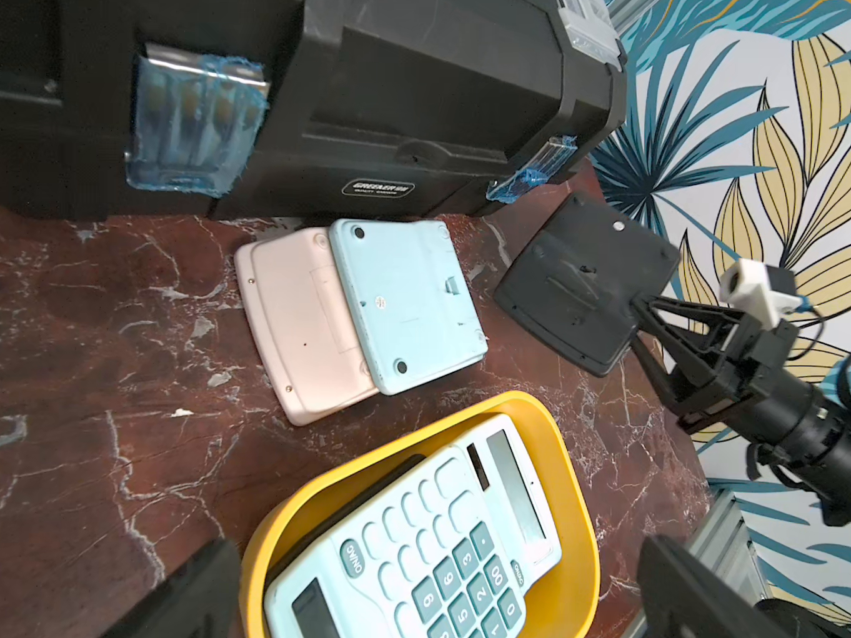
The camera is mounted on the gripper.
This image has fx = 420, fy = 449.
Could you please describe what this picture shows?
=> A robot gripper holds a flat black device above a dark red, veined surface, with pink and light blue calculators lying face down near a black case and more calculators in a yellow container.
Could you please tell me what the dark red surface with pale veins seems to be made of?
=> It seems to be made of marble or a similar stone.
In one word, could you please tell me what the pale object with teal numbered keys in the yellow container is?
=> Calculator
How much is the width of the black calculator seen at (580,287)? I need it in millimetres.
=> 106 mm
